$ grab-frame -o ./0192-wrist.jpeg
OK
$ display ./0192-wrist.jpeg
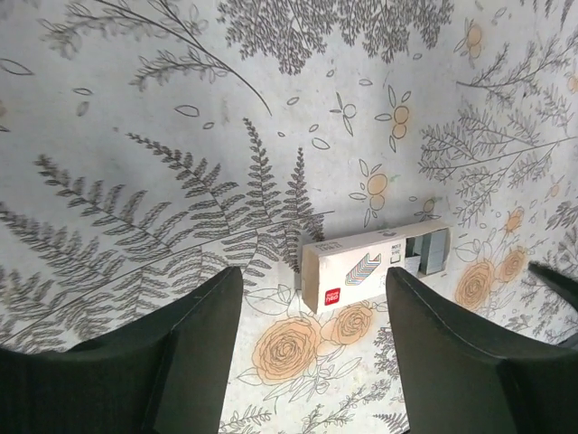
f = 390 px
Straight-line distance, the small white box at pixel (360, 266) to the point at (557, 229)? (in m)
0.212
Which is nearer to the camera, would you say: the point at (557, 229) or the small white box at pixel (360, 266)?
small white box at pixel (360, 266)
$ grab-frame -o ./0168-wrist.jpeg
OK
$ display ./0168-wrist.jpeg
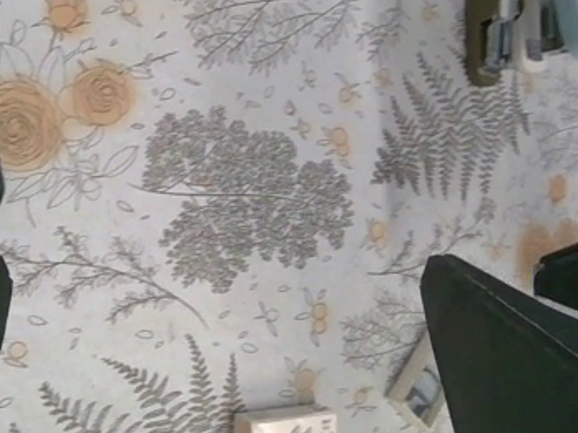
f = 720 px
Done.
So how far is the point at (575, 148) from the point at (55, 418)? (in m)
0.418
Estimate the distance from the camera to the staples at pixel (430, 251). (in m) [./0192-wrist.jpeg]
0.214
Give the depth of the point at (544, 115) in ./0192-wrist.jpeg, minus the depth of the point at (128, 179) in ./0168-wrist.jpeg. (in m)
-0.076
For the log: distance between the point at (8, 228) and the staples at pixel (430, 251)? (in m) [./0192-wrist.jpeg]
0.190
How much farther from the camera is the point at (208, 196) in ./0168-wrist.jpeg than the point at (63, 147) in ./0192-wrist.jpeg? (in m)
0.211
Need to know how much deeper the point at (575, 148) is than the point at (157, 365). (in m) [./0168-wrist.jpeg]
0.214
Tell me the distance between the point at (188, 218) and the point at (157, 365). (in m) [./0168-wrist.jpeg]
0.070
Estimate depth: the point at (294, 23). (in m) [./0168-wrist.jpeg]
0.378
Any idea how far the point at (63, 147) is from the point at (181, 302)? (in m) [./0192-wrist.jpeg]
0.072
